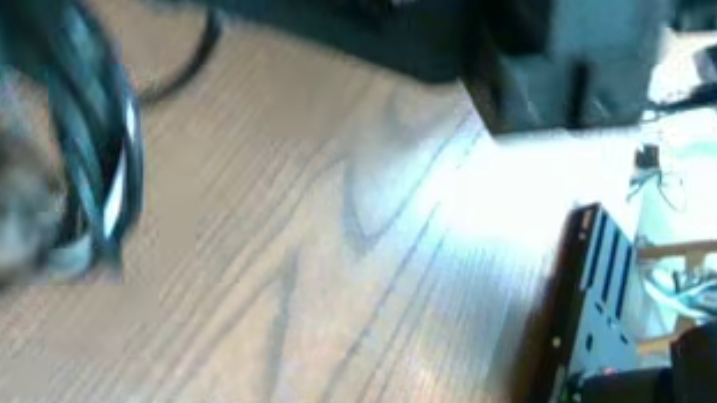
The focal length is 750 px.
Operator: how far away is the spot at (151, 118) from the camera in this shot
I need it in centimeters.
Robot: 36.9 cm
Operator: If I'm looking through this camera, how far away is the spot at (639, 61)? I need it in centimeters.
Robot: 13.8 cm
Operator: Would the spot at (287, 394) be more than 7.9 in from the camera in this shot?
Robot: yep
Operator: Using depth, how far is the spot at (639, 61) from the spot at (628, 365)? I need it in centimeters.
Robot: 50.1 cm
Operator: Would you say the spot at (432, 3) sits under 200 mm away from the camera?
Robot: yep
